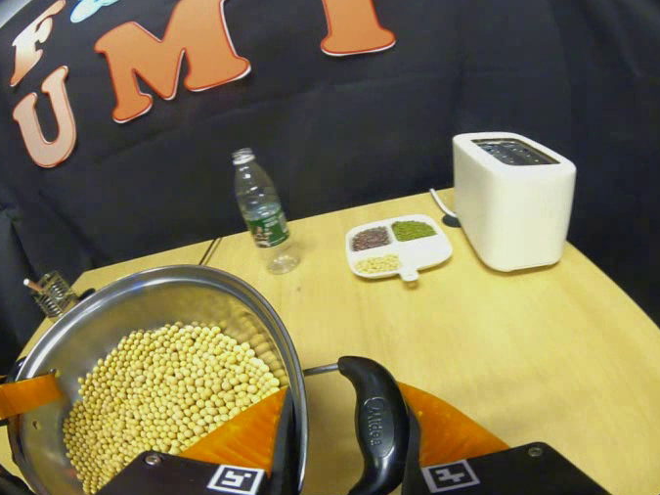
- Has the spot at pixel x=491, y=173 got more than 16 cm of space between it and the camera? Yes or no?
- yes
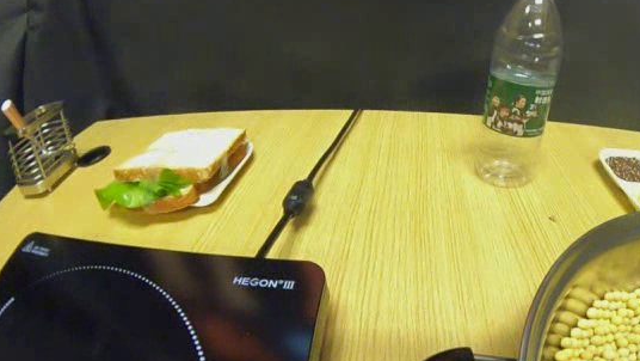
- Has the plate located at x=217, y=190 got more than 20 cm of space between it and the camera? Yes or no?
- yes
